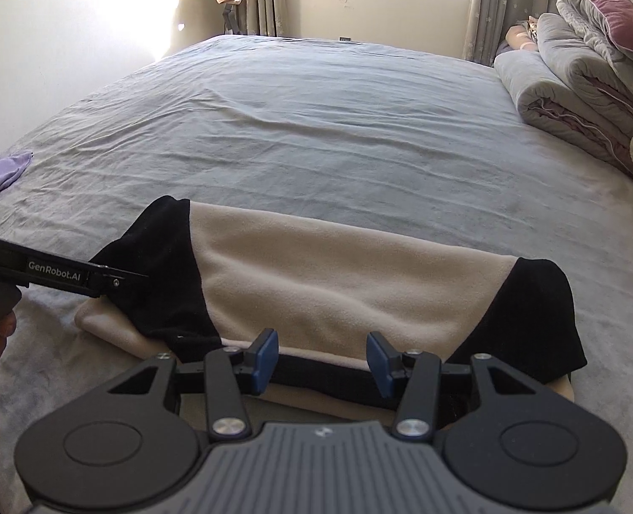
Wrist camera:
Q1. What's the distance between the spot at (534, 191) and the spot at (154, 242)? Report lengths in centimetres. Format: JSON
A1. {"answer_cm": 45.8}

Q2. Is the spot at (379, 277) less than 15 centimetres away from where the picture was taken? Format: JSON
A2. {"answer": false}

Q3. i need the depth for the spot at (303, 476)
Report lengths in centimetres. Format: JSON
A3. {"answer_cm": 4.5}

